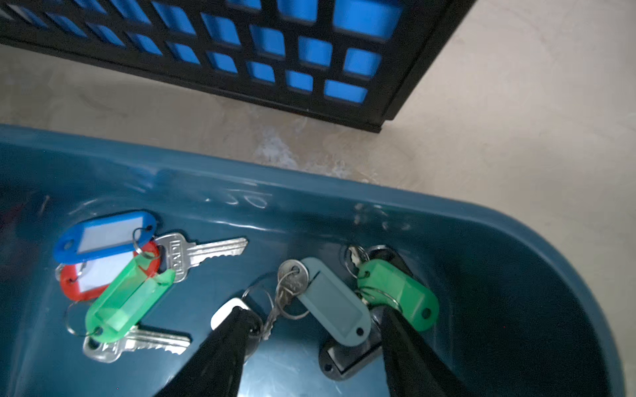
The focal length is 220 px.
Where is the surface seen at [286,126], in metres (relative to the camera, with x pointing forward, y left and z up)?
(0.144, 0.018, 0.042)

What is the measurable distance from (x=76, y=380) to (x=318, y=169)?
6.56 inches

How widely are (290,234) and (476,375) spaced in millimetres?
118

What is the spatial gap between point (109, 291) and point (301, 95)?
0.14m

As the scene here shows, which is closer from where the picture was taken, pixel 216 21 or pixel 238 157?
pixel 216 21

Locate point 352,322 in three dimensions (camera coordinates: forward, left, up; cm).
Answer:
(11.7, -2.0, -6.2)

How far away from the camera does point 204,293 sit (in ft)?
0.41

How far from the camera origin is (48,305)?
11.9cm

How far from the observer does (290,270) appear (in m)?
0.12

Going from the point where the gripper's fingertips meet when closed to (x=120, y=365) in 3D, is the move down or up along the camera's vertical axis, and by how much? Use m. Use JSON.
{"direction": "down", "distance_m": 0.033}

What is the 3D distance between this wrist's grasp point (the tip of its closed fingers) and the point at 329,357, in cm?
3.8

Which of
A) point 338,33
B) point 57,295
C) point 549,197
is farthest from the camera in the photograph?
point 549,197

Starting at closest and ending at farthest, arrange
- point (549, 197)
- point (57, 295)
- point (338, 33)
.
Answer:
1. point (338, 33)
2. point (57, 295)
3. point (549, 197)

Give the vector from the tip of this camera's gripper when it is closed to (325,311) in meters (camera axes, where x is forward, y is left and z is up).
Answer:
(0.023, -0.005, -0.006)

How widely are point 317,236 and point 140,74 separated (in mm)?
149

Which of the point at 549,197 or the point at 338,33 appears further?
the point at 549,197

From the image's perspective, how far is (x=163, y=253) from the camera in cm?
12.4

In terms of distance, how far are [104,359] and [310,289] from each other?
11.1cm

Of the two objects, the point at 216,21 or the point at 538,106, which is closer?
the point at 216,21

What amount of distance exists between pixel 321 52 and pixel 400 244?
3.89 inches

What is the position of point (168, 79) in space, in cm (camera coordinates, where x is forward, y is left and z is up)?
(14.2, 9.3, 6.9)

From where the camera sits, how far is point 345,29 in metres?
0.09

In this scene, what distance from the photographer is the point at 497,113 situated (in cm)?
15.1

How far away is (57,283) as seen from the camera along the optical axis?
120mm

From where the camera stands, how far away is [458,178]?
0.14 metres

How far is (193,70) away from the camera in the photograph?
129 mm

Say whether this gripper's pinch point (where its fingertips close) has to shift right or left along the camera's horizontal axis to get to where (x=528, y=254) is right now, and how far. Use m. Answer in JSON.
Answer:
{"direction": "right", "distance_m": 0.076}
